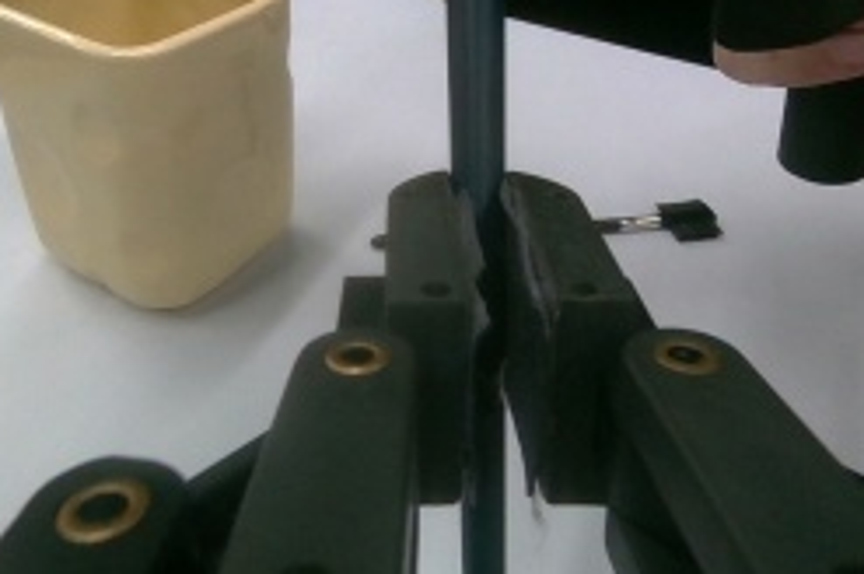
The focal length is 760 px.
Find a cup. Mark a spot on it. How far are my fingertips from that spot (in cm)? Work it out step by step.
Where the fingertips would meet: pixel (471, 240), depth ~ 11.4 cm
Cup: pixel (124, 127), depth ~ 23.4 cm
Forward = object depth - fingertip depth = 23.4 - 11.4 = 12.0 cm
Right of the fingertips ~ -9.7 cm
Down from the fingertips ~ -2.7 cm
Straight-line distance = sqrt(forward**2 + right**2 + down**2) = sqrt(12.0**2 + (-9.7)**2 + (-2.7)**2) = 15.7 cm
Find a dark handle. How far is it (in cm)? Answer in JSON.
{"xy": [834, 110], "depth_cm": 18.7}
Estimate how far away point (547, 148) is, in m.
0.401
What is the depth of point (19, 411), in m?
0.247
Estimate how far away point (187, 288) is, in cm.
27.8
